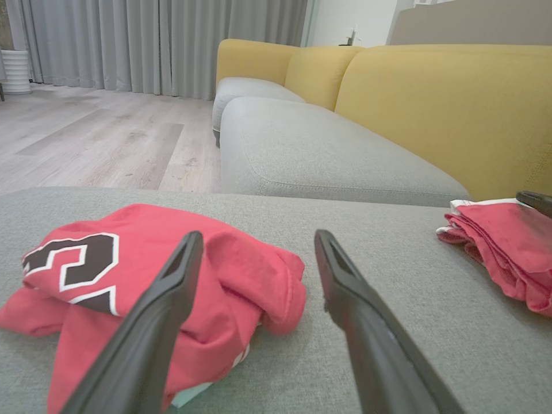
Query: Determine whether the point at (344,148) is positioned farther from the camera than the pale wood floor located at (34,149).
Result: no
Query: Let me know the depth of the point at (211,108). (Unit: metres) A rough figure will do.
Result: 2.89 m
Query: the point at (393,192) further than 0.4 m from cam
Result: yes
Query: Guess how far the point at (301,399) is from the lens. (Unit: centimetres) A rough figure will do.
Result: 15 cm
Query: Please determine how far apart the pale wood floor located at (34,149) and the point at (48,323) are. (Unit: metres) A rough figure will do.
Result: 1.66 m
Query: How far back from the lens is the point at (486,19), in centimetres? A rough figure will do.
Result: 108 cm
